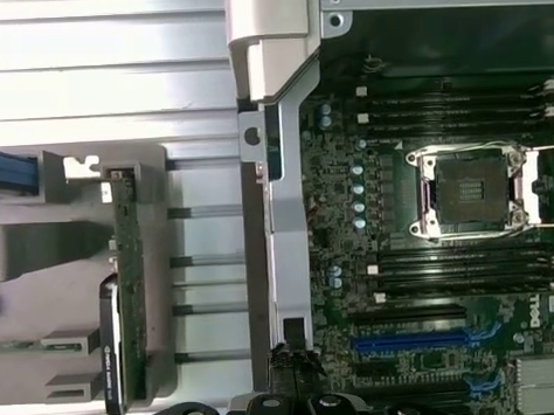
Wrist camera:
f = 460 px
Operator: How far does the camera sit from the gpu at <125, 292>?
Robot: 302 millimetres
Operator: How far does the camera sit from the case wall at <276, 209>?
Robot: 220 millimetres
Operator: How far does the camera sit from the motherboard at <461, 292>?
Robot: 361 millimetres
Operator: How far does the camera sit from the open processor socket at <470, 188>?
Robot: 364 millimetres
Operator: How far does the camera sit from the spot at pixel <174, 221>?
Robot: 376 millimetres
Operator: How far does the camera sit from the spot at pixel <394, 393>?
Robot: 362 millimetres
